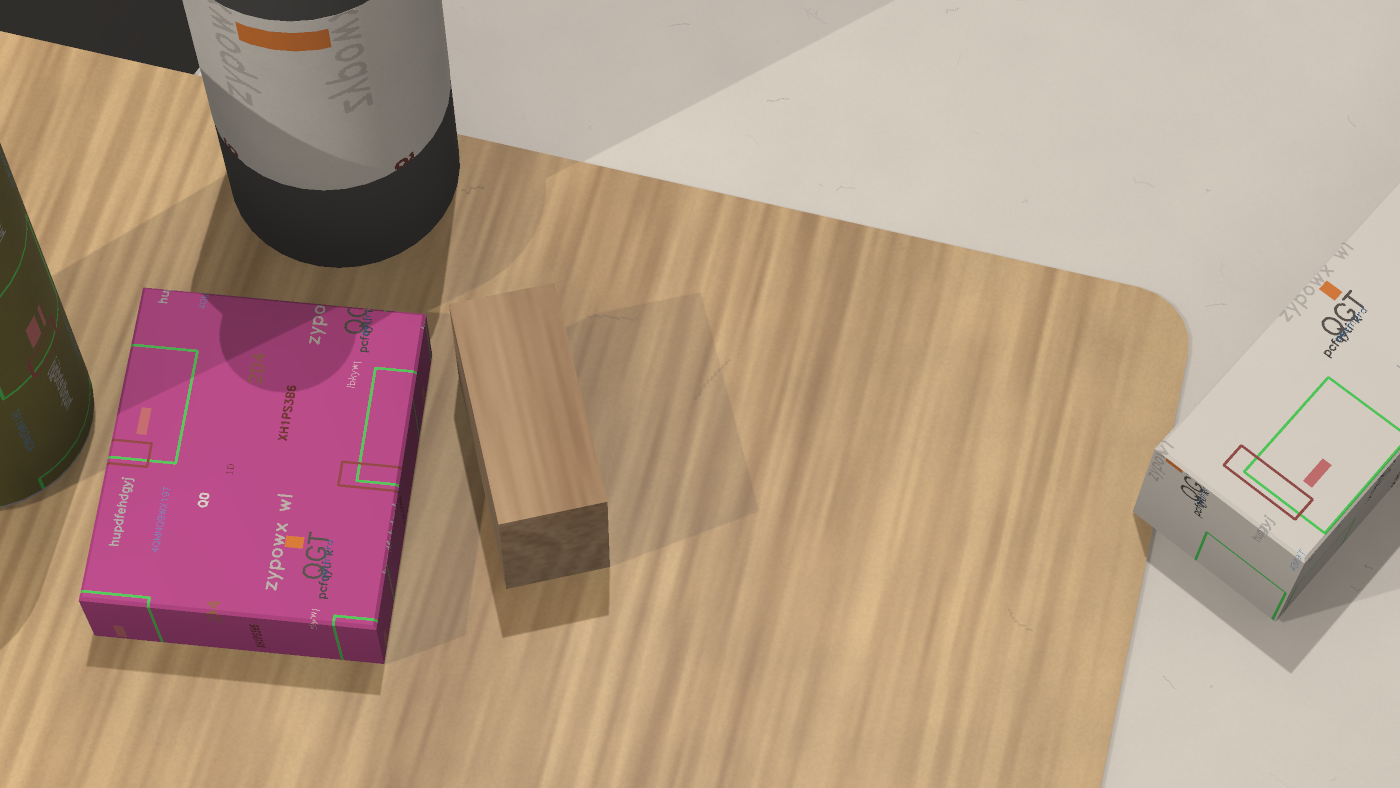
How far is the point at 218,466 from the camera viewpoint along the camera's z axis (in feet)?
2.367

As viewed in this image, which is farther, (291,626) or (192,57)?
(192,57)

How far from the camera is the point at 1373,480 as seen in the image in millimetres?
708

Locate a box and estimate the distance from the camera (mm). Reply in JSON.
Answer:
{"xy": [259, 476], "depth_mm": 720}

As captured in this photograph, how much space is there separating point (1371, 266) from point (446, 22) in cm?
25.2

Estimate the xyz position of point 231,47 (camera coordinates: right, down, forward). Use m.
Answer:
(-0.107, -0.079, 0.687)

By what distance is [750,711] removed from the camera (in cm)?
72.1

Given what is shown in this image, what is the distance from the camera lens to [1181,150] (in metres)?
0.792

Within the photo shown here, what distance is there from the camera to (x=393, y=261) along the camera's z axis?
0.774 metres

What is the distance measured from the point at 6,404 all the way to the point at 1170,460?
0.272 meters

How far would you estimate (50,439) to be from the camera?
0.724 metres

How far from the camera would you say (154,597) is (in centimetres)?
70.7

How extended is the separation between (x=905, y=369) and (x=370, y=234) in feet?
0.457

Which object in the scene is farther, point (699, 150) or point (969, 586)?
point (699, 150)

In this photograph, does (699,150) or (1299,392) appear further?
(699,150)

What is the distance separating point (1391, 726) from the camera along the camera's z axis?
72.3cm

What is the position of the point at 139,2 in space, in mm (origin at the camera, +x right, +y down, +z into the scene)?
(-285, -199, 1530)

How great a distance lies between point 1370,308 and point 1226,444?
0.052 m
